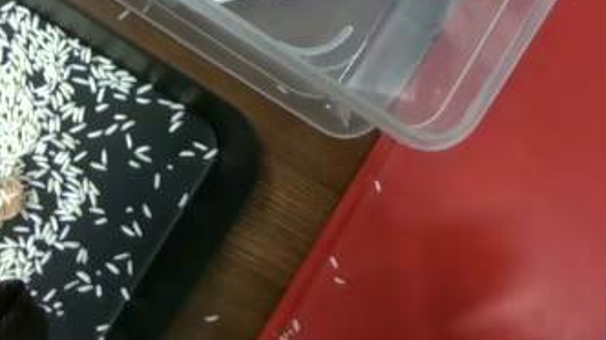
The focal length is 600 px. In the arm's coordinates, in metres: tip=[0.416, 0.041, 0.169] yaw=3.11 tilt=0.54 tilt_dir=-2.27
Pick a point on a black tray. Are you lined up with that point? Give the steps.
Black tray: pixel (214, 181)
Going straight down, the gripper lands at: (184, 161)
Offset right in the picture: about 0.013 m
Offset up in the picture: about -0.010 m
Picture right, in the arm's axes = (cos(yaw), sin(yaw)) = (cos(3.11), sin(3.11)) = (-1.000, 0.032)
Picture up, in the arm's axes = (-sin(yaw), cos(yaw)) = (-0.032, -1.000)
Move = offset right * picture right + offset up * picture up = 0.013 * (-1.000, 0.032) + (-0.010) * (-0.032, -1.000) = (-0.013, 0.010) m
Target = tip + move = (0.416, 0.041) + (-0.013, 0.010) = (0.403, 0.051) m
Distance to move = sqrt((-0.013)^2 + 0.010^2) = 0.016 m
Lined up (within 0.02 m)? 0.016 < 0.02, so yes
